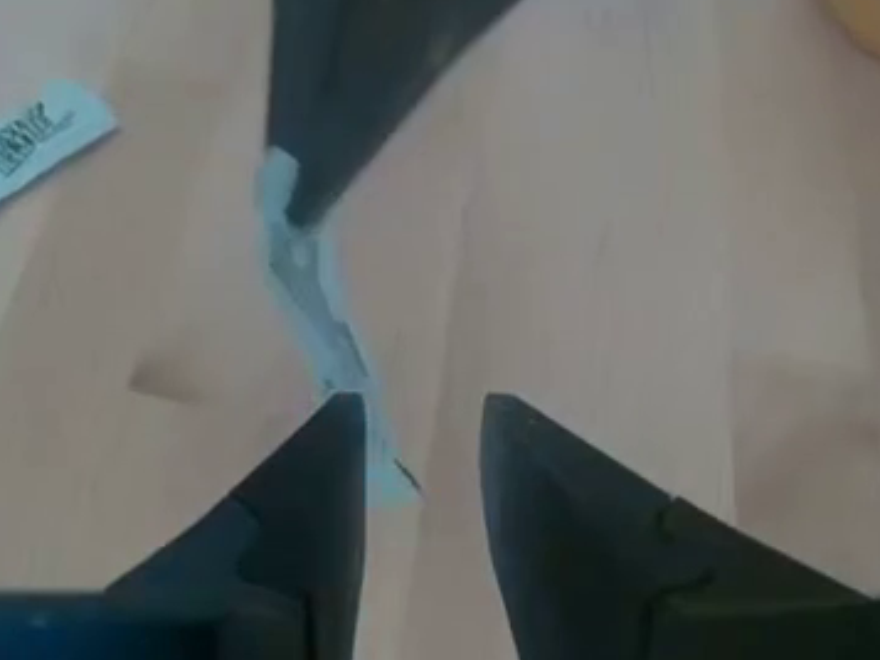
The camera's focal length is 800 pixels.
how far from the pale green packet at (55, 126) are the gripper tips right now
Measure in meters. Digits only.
0.225
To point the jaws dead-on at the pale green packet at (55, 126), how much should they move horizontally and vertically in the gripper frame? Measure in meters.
left by 0.112, then up by 0.020
